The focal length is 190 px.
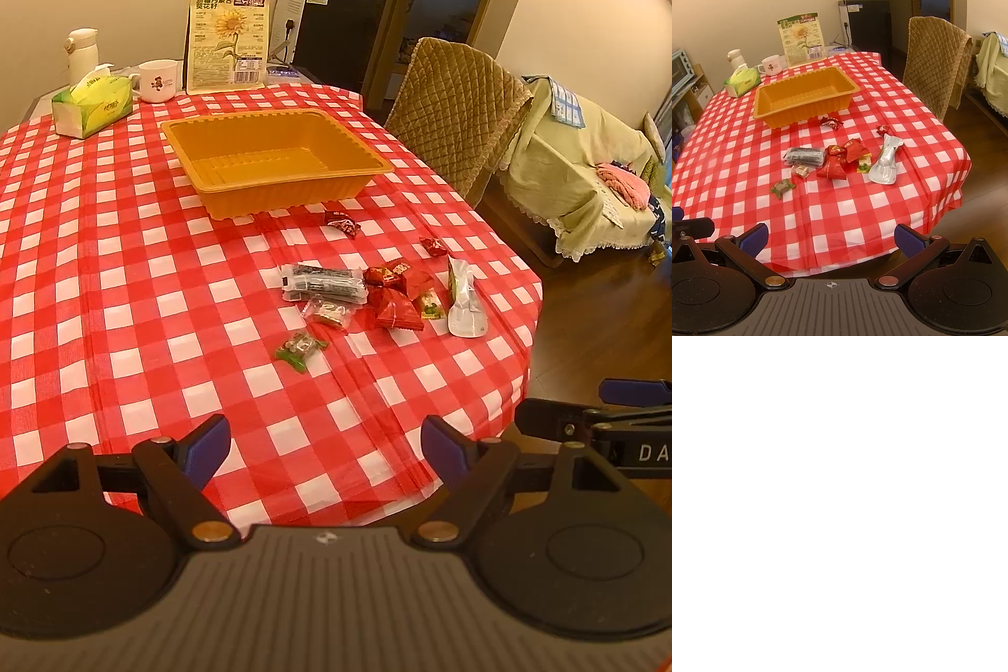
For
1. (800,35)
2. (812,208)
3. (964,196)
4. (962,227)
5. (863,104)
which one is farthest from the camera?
(964,196)

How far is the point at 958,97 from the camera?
85.7 centimetres

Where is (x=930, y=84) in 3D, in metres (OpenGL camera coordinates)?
(0.515, 0.474, -0.933)

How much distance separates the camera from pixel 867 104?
0.516 metres

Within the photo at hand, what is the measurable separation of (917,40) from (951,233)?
1141 mm

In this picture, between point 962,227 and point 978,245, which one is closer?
point 978,245

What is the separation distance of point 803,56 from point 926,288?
963 mm

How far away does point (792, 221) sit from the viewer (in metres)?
0.317

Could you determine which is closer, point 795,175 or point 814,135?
point 795,175

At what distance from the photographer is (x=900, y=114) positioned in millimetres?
475

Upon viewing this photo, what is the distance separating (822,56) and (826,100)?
51.4cm

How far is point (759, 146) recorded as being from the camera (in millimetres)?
461

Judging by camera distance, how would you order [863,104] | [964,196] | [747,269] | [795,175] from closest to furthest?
[747,269]
[795,175]
[863,104]
[964,196]

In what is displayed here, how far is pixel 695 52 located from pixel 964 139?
2411mm

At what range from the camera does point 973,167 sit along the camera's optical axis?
4.035 feet

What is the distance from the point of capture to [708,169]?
439 millimetres

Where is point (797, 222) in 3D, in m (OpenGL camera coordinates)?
(-0.072, -0.093, -0.312)

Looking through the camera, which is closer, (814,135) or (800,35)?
(814,135)

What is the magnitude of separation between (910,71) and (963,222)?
99.0 cm

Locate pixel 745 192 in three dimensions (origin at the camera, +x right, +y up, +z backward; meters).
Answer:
(-0.199, -0.050, -0.371)

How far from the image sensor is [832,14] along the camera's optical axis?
3.811 feet

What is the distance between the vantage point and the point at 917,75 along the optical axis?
3.330 feet

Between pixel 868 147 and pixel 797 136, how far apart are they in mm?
173
